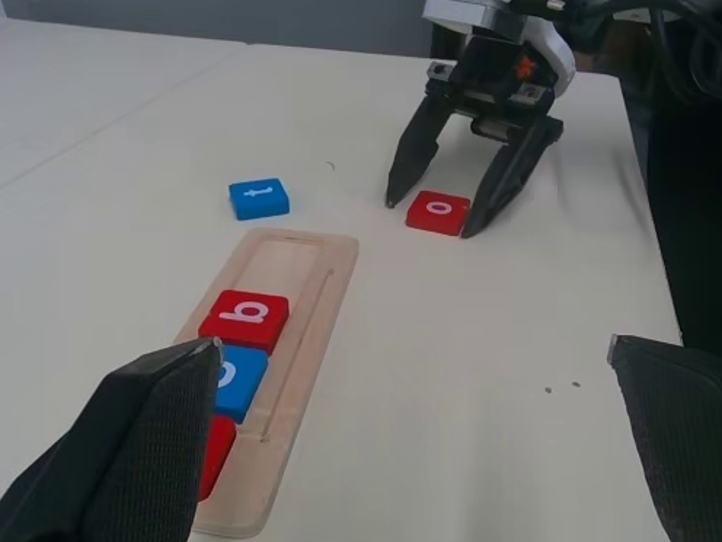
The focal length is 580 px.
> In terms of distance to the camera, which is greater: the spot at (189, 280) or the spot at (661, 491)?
The spot at (189, 280)
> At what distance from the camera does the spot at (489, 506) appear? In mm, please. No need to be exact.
179 mm
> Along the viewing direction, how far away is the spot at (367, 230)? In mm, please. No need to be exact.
322 mm
